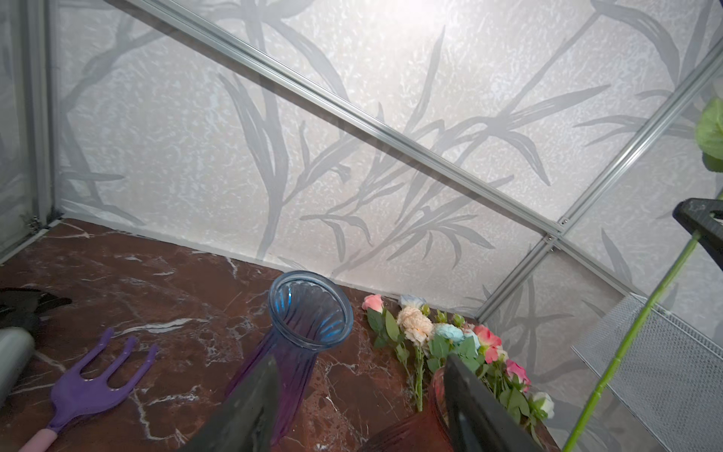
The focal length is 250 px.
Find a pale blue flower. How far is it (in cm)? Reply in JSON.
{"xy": [445, 330], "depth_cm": 59.8}
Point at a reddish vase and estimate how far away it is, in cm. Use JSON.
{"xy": [420, 434], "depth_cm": 29.5}
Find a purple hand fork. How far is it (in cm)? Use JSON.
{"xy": [79, 396], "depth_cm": 29.5}
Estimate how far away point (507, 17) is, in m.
0.496
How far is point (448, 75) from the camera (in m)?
0.529
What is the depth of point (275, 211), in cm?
59.8
